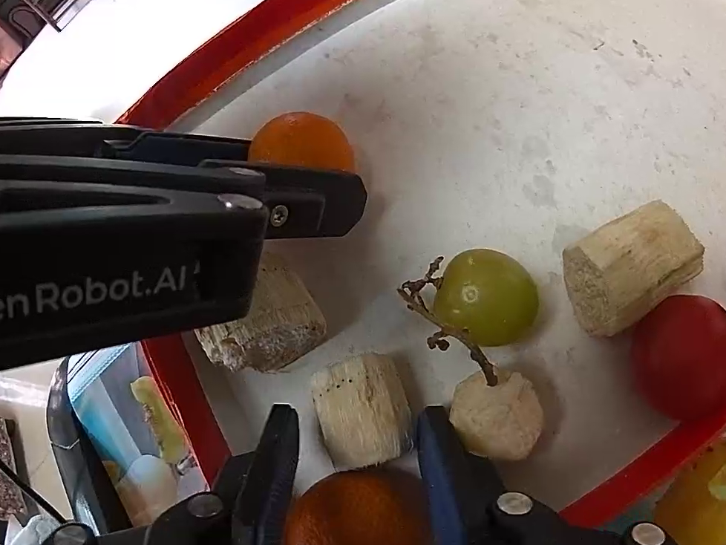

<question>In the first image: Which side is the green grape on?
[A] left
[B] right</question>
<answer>B</answer>
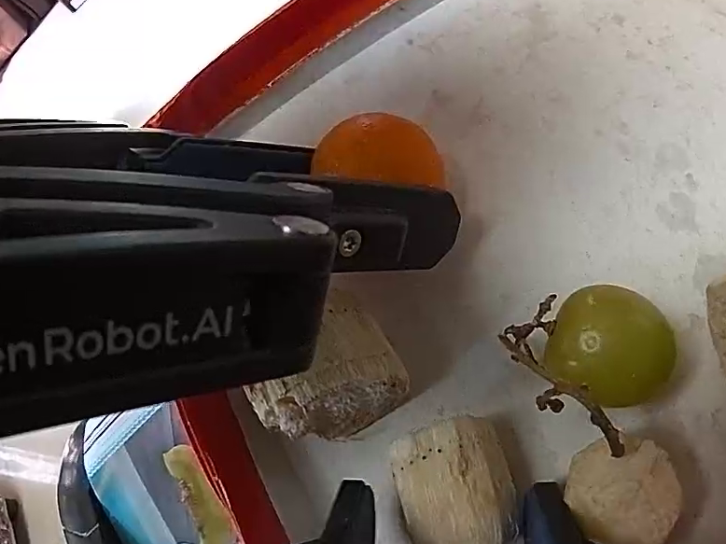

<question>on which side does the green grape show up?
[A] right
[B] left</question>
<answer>A</answer>
